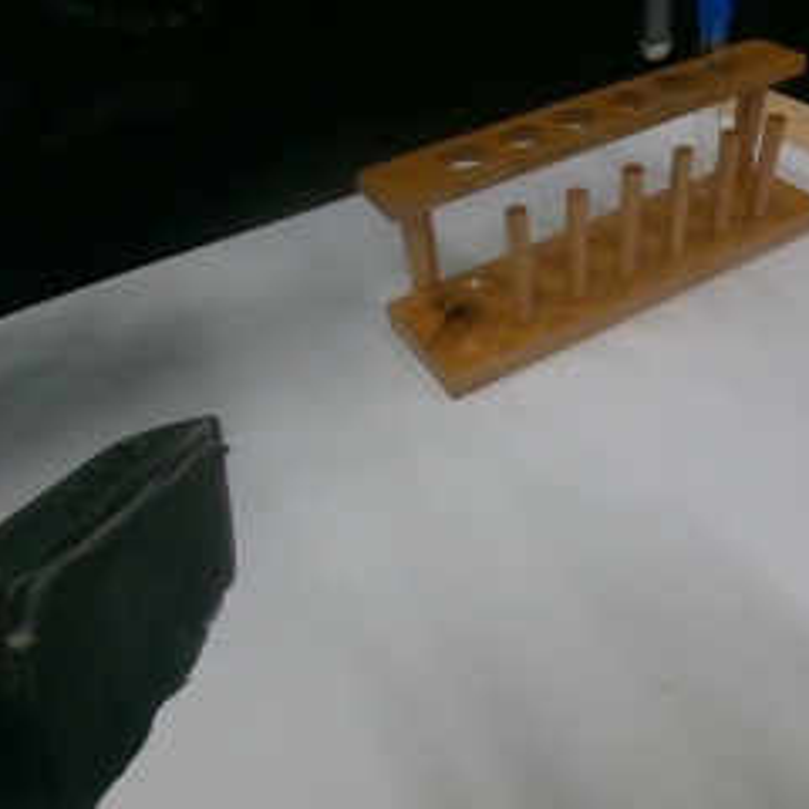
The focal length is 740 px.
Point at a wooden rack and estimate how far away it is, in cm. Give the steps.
Location: (483, 318)
Endpoints: (413, 281), (778, 160)
Size in the image = √((778 − 413)² + (281 − 160)²) = 385 px
Real size ≈ 19.7 cm
Depth = focal length × real size / size in the image = 740 × 19.7 / 385 = 37.9 cm
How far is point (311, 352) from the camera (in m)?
0.36
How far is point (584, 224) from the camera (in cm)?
32.1
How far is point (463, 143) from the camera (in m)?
0.33
